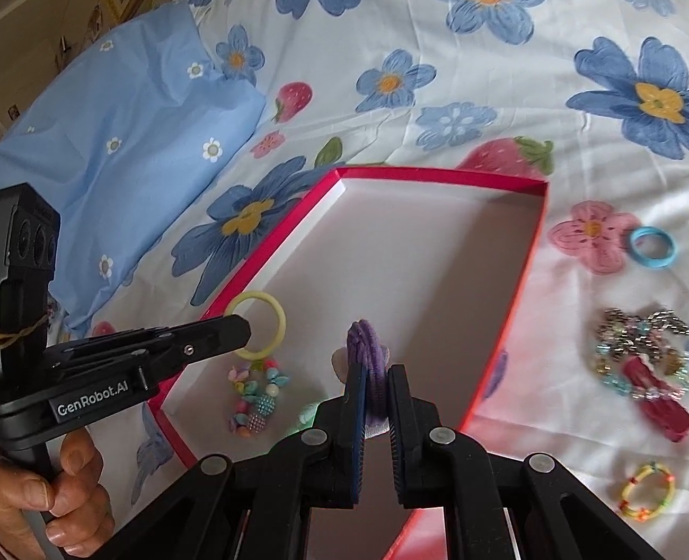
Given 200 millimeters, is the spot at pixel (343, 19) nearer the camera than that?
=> No.
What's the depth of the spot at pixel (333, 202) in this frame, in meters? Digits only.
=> 0.331
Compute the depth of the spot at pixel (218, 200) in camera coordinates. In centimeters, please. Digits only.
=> 52.6
